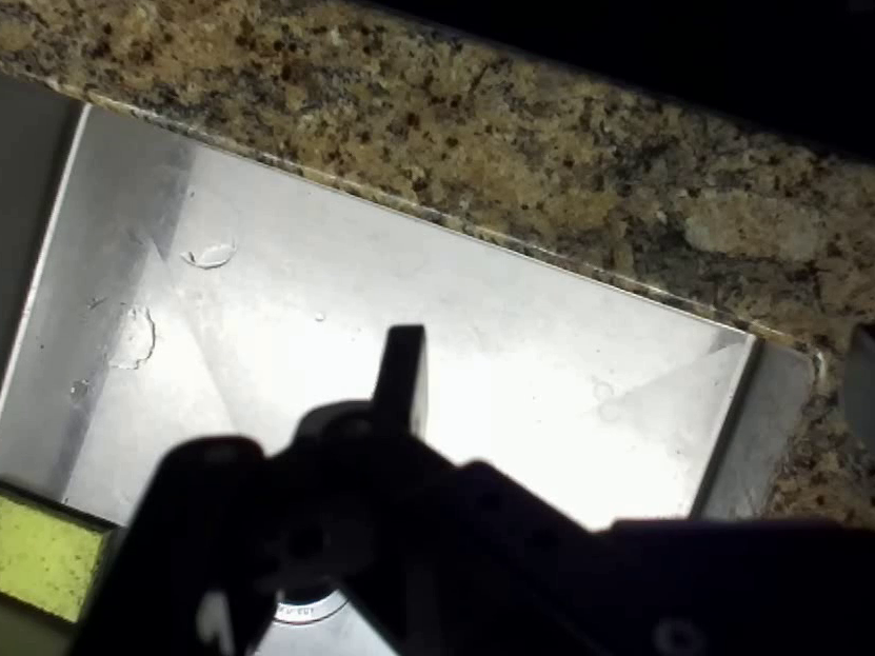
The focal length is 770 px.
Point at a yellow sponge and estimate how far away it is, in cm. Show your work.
Position in the image: (30, 547)
Endpoints: (10, 595), (42, 505)
Size in pixels = √((42 - 10)² + (595 - 505)²) = 96 px
True size ≈ 7.5 cm
Depth = focal length · true size / size in pixels = 770 · 7.5 / 96 = 60.2 cm
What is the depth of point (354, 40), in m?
0.39
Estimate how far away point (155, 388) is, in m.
0.59
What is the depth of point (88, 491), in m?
0.61
